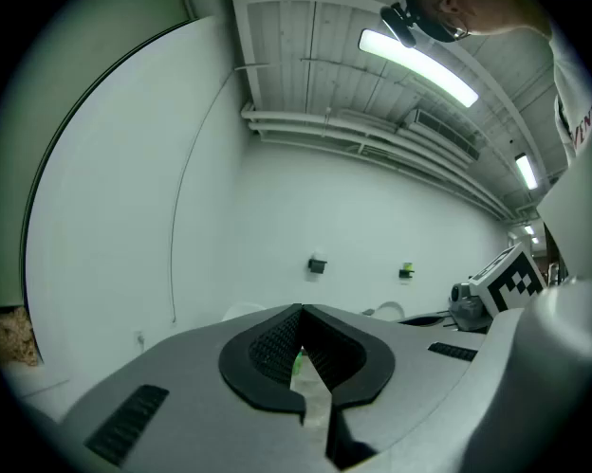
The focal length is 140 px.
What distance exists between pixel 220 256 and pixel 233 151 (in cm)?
123.7

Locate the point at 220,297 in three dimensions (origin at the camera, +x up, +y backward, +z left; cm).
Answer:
(-70.1, -147.9, 86.7)

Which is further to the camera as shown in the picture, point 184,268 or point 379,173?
point 379,173

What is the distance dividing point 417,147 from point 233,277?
2661 mm

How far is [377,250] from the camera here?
1.58m

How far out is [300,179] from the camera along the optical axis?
1.69 meters

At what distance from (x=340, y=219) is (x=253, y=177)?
1178 millimetres

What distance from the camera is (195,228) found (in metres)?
1.11

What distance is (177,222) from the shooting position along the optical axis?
886 mm

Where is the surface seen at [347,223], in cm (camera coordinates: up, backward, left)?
(15.6, -162.4, -60.8)

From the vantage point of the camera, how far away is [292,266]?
1546 millimetres

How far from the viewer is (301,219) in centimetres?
161.9

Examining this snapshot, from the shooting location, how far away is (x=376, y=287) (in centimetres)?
152.5

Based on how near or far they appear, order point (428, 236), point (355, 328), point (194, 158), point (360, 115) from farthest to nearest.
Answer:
point (428, 236), point (360, 115), point (194, 158), point (355, 328)

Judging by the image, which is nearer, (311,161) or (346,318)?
(346,318)

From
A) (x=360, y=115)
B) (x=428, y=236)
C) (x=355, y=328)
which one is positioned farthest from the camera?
(x=428, y=236)

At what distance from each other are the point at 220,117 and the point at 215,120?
0.09 meters

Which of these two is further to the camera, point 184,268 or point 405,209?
point 405,209

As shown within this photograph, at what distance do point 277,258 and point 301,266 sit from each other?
0.28 m

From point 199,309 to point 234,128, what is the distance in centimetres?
200.4

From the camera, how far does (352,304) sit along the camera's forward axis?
1.50m

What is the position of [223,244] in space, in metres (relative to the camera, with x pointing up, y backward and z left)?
(-0.090, -1.563, 0.840)

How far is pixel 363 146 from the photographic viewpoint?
1.56m
